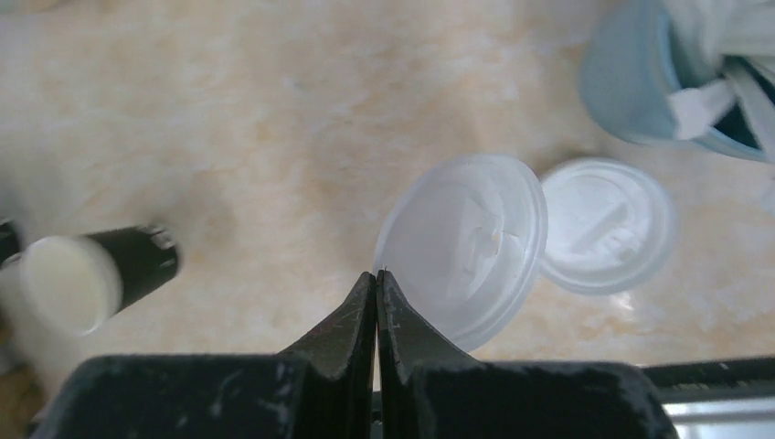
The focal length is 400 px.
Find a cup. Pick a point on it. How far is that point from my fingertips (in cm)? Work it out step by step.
Where the fingertips would meet: at (377, 276), depth ≈ 14.9 cm
Cup: at (92, 272), depth ≈ 32.0 cm
Ahead = object depth − fingertip depth = 32.0 − 14.9 = 17.1 cm
Right of the fingertips ≈ -23.8 cm
Down from the fingertips ≈ 2.0 cm
Total distance = √(ahead² + right² + down²) = √(17.1² + (-23.8)² + 2.0²) = 29.4 cm
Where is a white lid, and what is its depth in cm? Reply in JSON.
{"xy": [71, 283], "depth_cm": 32.8}
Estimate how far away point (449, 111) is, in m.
0.318
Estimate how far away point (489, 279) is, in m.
0.175
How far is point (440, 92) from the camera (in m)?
0.317
